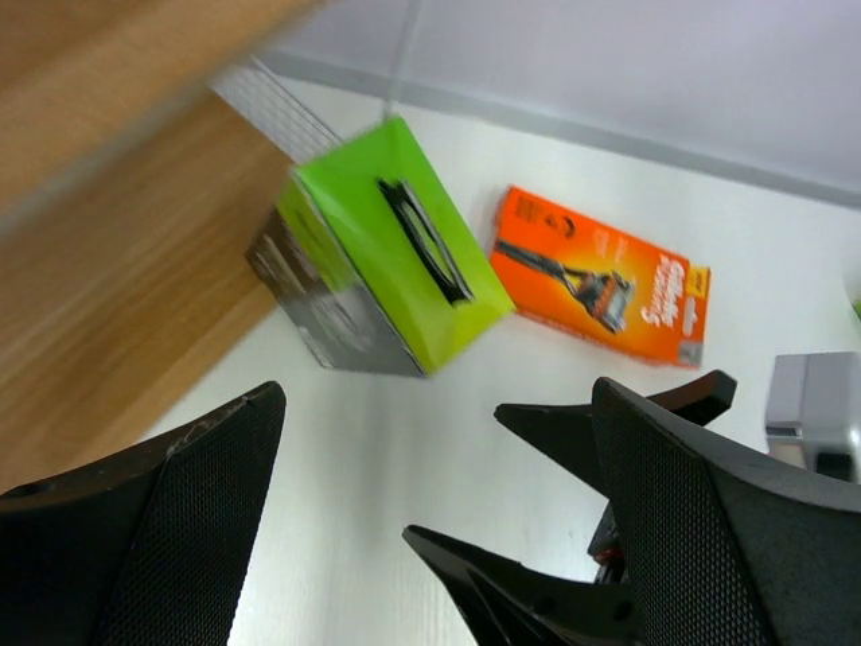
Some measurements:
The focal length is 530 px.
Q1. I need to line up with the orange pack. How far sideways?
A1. right by 0.12 meters

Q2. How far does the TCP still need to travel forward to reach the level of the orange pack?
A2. 0.22 meters

